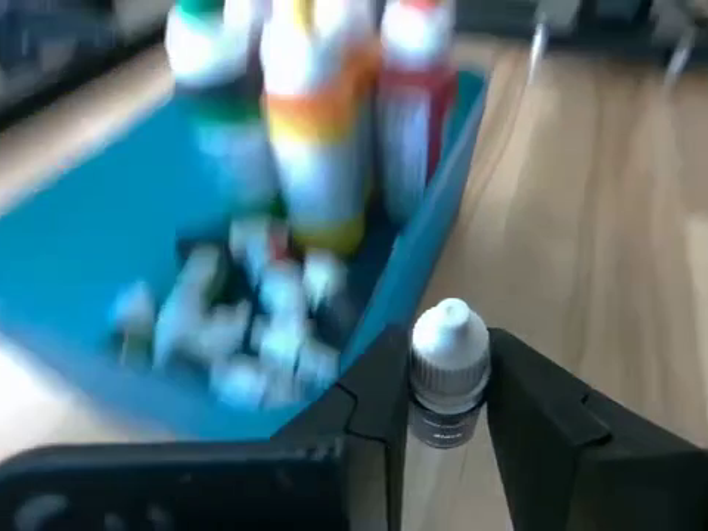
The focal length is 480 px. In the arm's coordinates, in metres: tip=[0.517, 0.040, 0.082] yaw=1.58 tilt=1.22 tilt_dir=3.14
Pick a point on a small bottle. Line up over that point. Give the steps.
Small bottle: at (447, 375)
Where the gripper would land: (444, 487)
Error right in the image ≈ -0.004 m
Error up in the image ≈ -0.018 m (as if seen from straight overhead; perspective puts the point's pixel above the landing spot)
Image right, in the arm's axes = (cos(yaw), sin(yaw)) = (cos(1.58), sin(1.58)) = (-0.009, 1.000)
Image up, in the arm's axes = (-sin(yaw), cos(yaw)) = (-1.000, -0.009)
Move = error right × image right + error up × image up = -0.004 × (-0.009, 1.000) + (-0.018) × (-1.000, -0.009) = (0.018, -0.004) m
Target = tip + move = (0.517, 0.040) + (0.018, -0.004) = (0.535, 0.036) m
Distance to move = √(0.018² + (-0.004)²) = 0.018 m
Lined up to begin with (within 0.02 m)? 0.018 < 0.02, so yes
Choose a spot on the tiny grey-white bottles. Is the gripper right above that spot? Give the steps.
Tiny grey-white bottles: at (235, 332)
Where the gripper would land: (444, 487)
Error right in the image ≈ -0.078 m
Error up in the image ≈ 0.050 m
Image right, in the arm's axes = (cos(yaw), sin(yaw)) = (cos(1.58), sin(1.58)) = (-0.009, 1.000)
Image up, in the arm's axes = (-sin(yaw), cos(yaw)) = (-1.000, -0.009)
Move = error right × image right + error up × image up = -0.078 × (-0.009, 1.000) + 0.050 × (-1.000, -0.009) = (-0.049, -0.078) m
Target = tip + move = (0.517, 0.040) + (-0.049, -0.078) = (0.468, -0.038) m
Distance to move = √((-0.049)² + (-0.078)²) = 0.092 m
Lined up (within 0.02 m)? 0.092 ≥ 0.02, so no
